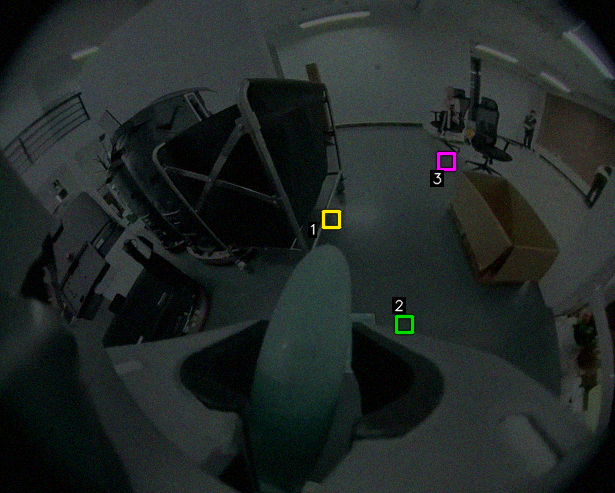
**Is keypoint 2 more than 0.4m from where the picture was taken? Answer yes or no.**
yes

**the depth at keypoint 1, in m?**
It's about 1.065m away.

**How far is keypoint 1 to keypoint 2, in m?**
Just about 0.769m.

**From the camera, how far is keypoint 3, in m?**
Around 1.314m.

